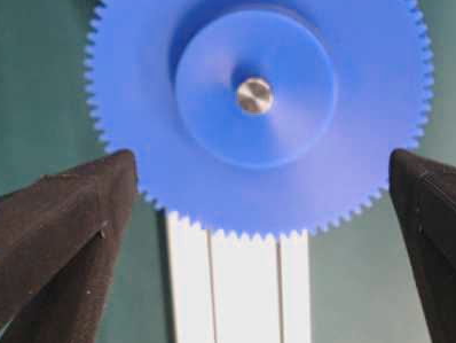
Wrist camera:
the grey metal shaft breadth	1.2 centimeters
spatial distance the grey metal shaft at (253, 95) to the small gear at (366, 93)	4.2 centimeters
